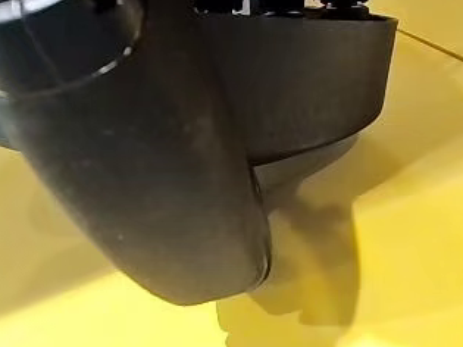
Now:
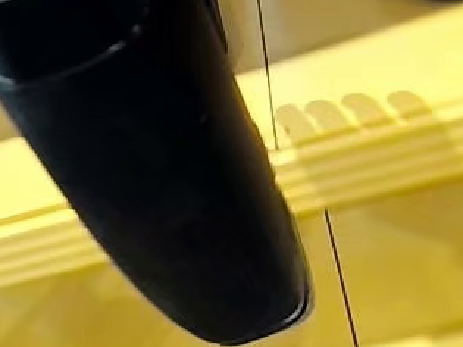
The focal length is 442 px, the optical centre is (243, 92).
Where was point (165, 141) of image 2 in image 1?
on the gripper
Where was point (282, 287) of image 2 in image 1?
on the gripper
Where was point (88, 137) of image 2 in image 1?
on the gripper
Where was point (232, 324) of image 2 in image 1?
on the gripper
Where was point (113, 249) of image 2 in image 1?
on the gripper
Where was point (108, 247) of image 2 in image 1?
on the gripper
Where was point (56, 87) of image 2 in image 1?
on the gripper
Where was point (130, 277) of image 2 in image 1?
on the gripper
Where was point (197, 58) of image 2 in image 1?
on the gripper
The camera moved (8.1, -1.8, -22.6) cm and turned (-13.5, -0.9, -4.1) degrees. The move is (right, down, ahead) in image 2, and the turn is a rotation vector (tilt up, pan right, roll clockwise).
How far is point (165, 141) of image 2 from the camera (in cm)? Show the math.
In image 1: it moves with the camera, so can't triangulate
Depth ≈ 6.5 cm
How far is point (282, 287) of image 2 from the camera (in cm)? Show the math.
In image 1: it moves with the camera, so can't triangulate
Depth ≈ 8.9 cm
